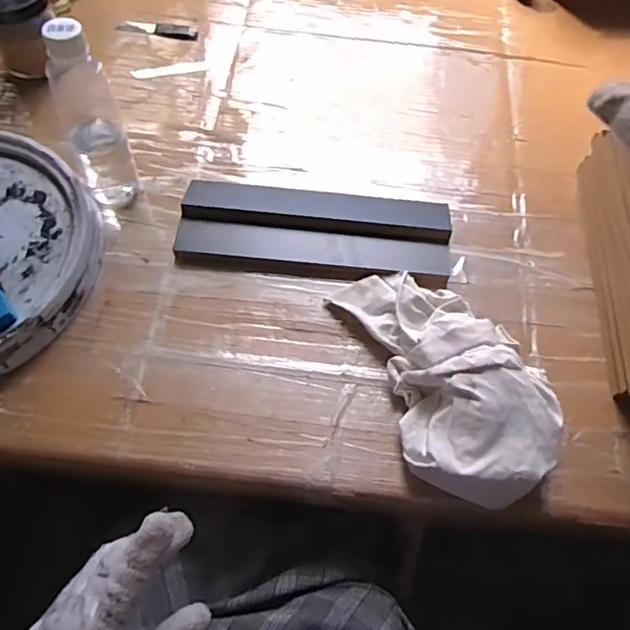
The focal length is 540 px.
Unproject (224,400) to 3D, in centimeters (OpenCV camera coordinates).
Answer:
(-8.2, 7.8, 49.3)

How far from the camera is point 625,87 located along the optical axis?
0.29 meters

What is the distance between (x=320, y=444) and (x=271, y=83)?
0.48 meters

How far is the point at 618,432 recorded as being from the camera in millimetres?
494

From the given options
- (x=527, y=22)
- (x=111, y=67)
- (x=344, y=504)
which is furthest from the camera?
(x=527, y=22)

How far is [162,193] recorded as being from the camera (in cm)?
61.2

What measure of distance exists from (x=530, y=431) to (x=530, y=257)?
217 mm

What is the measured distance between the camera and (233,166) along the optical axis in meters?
0.64

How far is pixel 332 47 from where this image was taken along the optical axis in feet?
2.49

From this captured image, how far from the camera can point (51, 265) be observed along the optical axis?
1.757 ft

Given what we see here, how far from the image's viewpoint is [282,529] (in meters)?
0.51

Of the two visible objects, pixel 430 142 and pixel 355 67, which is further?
pixel 355 67

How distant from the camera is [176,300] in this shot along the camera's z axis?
54.6cm

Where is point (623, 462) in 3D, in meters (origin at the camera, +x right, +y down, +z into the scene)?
(0.276, 0.131, 0.484)

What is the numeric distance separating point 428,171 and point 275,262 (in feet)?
0.74

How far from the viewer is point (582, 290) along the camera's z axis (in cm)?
56.8

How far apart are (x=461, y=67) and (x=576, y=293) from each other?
365 millimetres

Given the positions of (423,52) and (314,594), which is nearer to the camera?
(314,594)

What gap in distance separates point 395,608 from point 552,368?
263mm

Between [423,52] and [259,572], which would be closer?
[259,572]

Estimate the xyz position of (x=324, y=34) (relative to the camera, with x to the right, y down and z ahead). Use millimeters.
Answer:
(14, -397, 768)

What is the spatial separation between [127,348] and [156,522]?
0.23 metres

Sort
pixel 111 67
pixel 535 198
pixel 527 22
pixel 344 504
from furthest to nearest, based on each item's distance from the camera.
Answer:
pixel 527 22, pixel 111 67, pixel 535 198, pixel 344 504
